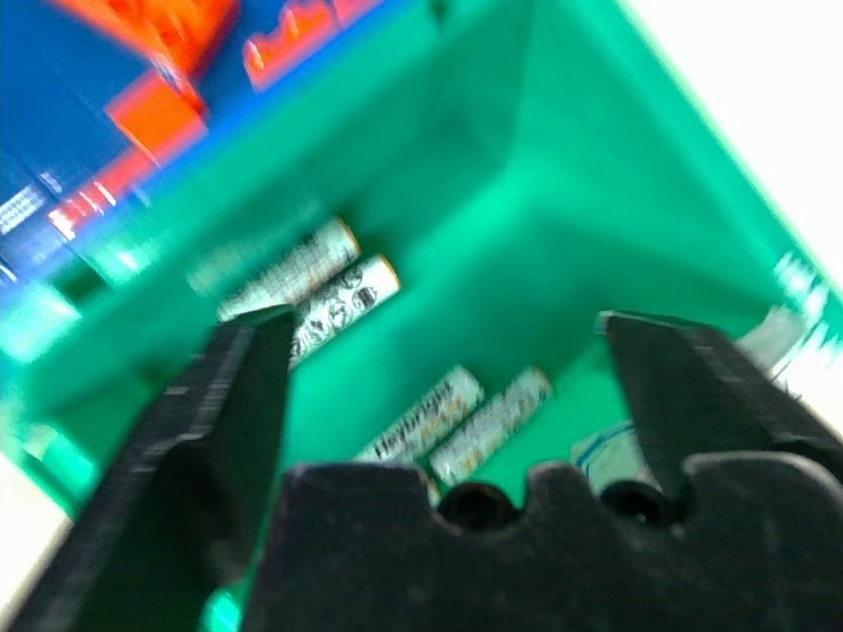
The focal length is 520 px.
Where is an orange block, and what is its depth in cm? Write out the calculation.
Location: (160, 117)
Endpoints: (132, 141), (191, 88)
Span in pixels = sqrt((191 - 132)^2 + (141 - 88)^2) = 79 px
Actual span ≈ 2.3 cm
Distance = focal length * actual span / span in pixels = 520 * 2.3 / 79 = 15.1 cm
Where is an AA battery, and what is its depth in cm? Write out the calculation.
Location: (370, 282)
Endpoints: (322, 290), (348, 325)
Span in pixels = sqrt((348 - 322)^2 + (325 - 290)^2) = 44 px
Actual span ≈ 1.4 cm
Distance = focal length * actual span / span in pixels = 520 * 1.4 / 44 = 16.5 cm
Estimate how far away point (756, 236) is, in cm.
10.9
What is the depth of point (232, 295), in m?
0.165
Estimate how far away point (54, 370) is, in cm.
11.2
